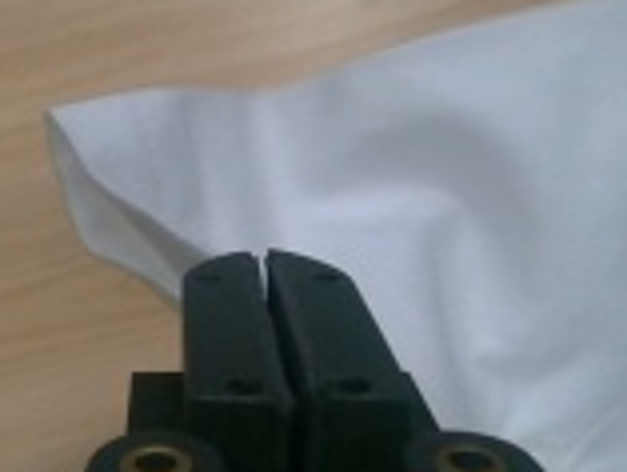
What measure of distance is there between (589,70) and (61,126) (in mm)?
133

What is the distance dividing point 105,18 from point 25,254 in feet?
0.30

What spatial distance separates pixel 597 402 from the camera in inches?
7.85

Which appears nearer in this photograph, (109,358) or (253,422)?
(253,422)

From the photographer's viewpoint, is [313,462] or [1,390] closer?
[313,462]

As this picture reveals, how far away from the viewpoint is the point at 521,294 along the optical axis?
201mm

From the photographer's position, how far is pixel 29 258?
208 millimetres

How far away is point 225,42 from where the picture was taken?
0.867 ft

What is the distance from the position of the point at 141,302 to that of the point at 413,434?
0.14 metres

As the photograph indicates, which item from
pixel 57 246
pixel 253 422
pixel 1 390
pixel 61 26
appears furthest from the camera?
pixel 61 26

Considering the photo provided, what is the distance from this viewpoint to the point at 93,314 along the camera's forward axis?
201 millimetres

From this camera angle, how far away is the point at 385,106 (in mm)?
209

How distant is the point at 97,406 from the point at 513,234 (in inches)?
3.99

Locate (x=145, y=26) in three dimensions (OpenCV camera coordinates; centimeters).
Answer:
(-5.2, -6.4, 26.3)

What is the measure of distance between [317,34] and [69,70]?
0.08 meters

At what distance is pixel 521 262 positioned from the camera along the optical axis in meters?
0.20

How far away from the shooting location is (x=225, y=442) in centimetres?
7.8

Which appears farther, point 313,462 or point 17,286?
point 17,286

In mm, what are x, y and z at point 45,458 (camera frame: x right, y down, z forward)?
(-58, 48, 179)

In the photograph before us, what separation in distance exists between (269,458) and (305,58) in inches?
7.85

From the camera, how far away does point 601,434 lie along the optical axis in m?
0.20

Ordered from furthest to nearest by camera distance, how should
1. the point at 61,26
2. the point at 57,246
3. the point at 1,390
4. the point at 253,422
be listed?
the point at 61,26 > the point at 57,246 > the point at 1,390 > the point at 253,422

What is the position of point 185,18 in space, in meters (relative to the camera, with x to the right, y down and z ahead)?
(-0.040, -0.067, 0.268)
